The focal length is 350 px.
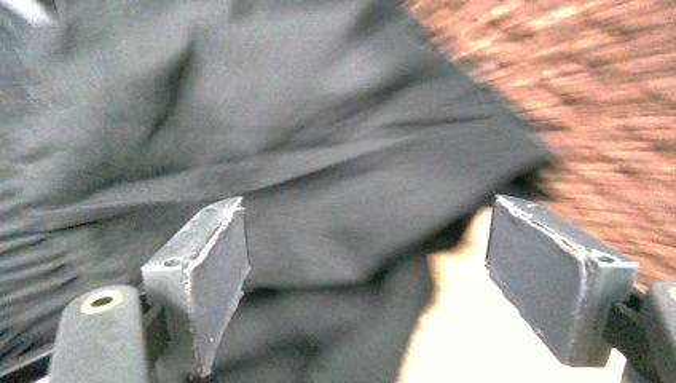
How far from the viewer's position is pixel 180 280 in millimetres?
74

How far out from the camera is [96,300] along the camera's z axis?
0.071 m

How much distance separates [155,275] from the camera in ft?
0.241

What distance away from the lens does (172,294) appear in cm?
7.5

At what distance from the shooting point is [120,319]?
6.4 cm
